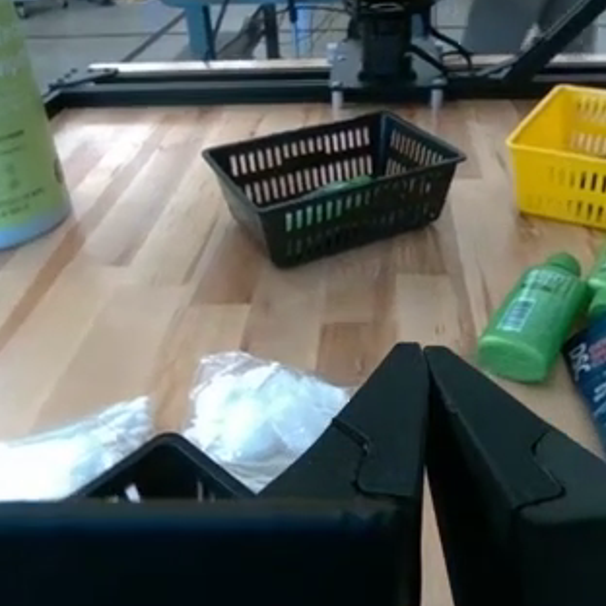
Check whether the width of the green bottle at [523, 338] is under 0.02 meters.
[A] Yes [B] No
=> B
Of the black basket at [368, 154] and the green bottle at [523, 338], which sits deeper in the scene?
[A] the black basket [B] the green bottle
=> A
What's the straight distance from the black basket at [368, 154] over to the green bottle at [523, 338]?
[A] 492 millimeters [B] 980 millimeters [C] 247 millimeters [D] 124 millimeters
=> C
